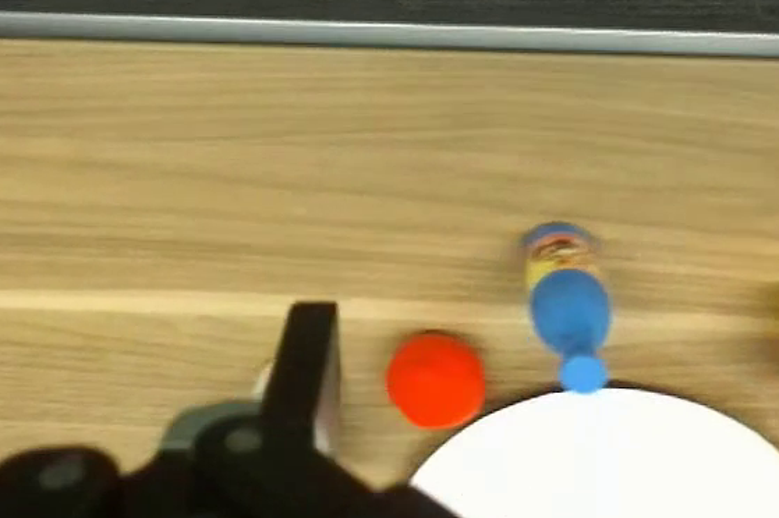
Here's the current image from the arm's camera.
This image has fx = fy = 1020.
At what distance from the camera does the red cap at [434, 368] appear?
Roughly 17.7 in.
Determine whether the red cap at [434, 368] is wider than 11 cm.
no
